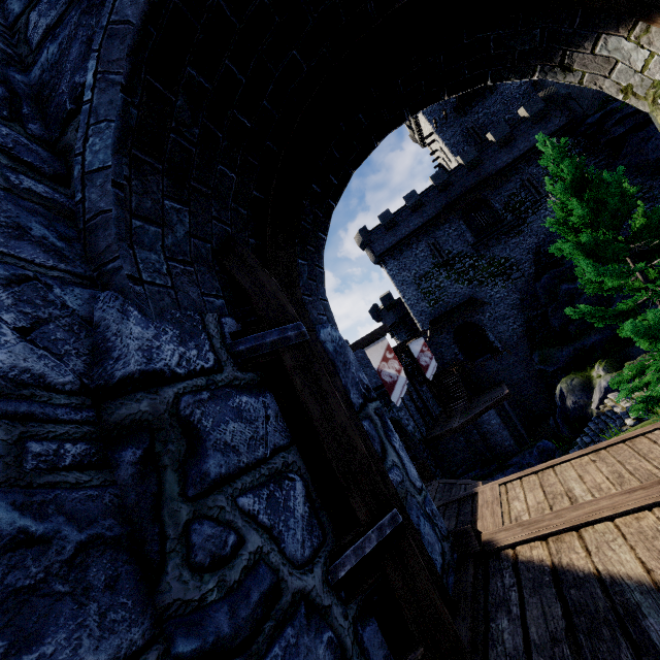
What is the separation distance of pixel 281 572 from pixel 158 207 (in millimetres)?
1750

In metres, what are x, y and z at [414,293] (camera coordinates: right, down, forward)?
(8.40, -3.66, 32.97)

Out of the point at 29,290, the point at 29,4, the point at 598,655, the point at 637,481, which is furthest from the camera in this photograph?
the point at 637,481

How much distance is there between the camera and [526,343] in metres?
28.7

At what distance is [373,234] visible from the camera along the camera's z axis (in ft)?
113

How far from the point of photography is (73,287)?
1.43 metres

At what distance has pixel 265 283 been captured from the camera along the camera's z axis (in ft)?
6.84

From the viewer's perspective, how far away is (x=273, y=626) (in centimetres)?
116

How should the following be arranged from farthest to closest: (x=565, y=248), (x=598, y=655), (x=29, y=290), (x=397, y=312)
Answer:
(x=397, y=312)
(x=565, y=248)
(x=598, y=655)
(x=29, y=290)

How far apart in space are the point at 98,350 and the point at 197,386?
16.2 inches

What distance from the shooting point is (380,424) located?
287cm

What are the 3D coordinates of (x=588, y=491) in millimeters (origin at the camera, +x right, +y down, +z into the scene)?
(2911, 1819, 3719)

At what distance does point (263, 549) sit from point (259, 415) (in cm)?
58

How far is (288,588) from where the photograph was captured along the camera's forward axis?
4.21 feet

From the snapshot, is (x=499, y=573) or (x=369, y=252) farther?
(x=369, y=252)

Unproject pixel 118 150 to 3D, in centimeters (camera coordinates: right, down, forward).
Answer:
(-97, -82, 151)

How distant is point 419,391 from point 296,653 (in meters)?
27.2

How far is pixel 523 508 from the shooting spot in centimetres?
402

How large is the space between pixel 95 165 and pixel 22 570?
62.2 inches

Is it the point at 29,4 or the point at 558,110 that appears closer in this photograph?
the point at 29,4

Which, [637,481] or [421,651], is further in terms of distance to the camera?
[637,481]

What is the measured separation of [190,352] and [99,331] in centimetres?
37

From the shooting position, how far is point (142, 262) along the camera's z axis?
1.53m
